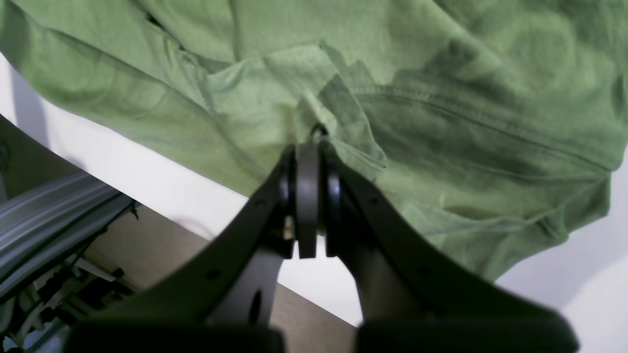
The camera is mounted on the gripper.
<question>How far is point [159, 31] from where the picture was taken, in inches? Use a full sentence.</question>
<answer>In camera coordinates, point [159, 31] has a depth of 6 in.</answer>
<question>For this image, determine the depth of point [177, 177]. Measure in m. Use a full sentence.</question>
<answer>Relative to the camera, point [177, 177] sits at a depth of 0.22 m.</answer>
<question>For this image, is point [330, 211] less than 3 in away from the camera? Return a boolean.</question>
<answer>false</answer>
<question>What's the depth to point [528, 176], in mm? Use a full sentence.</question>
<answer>The distance from the camera to point [528, 176] is 135 mm.</answer>
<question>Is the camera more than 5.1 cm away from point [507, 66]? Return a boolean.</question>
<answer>true</answer>
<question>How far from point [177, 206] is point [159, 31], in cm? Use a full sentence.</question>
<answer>Point [159, 31] and point [177, 206] sit about 14 cm from each other.</answer>
